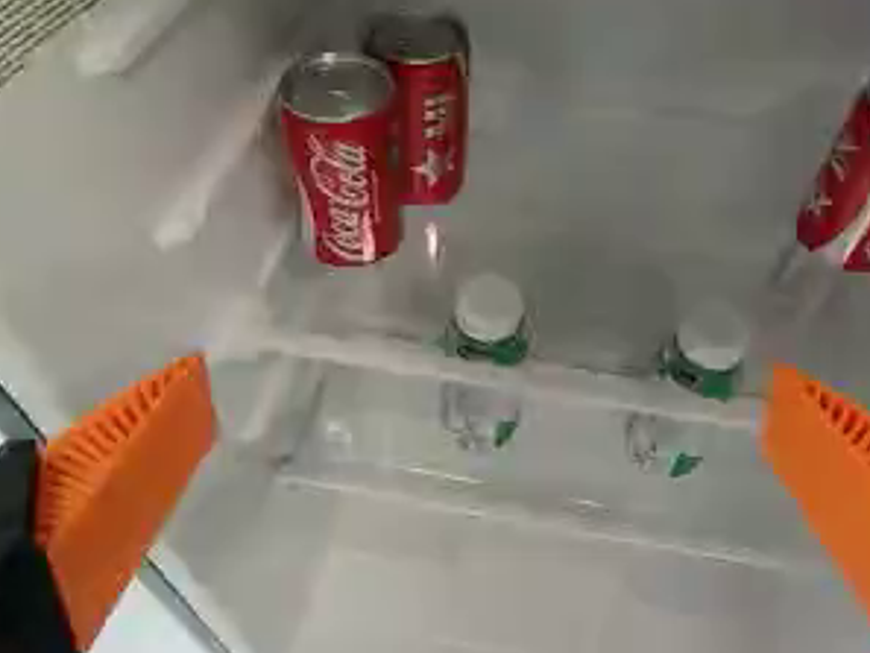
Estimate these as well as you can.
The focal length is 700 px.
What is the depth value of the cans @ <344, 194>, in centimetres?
About 34.3 cm.
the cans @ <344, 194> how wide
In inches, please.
Around 2.0 in across.
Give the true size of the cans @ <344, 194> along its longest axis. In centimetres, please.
Approximately 11.3 cm.
